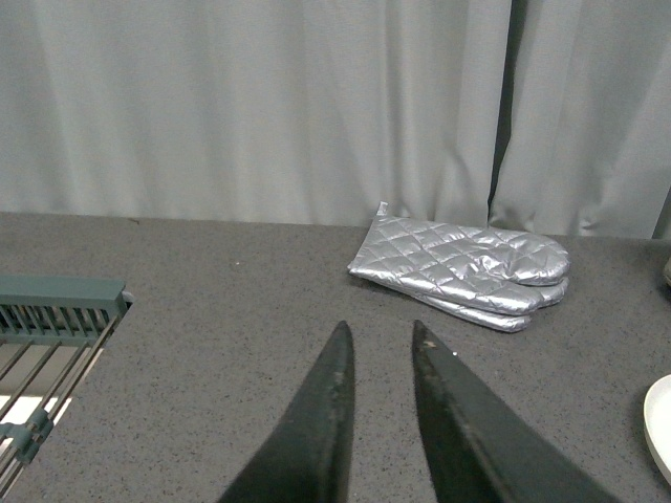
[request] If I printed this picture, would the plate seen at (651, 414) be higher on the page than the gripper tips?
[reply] No
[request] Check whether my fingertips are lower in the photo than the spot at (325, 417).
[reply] No
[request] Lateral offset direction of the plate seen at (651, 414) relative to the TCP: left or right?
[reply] Right
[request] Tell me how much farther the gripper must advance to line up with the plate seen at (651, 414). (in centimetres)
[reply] 17.6cm
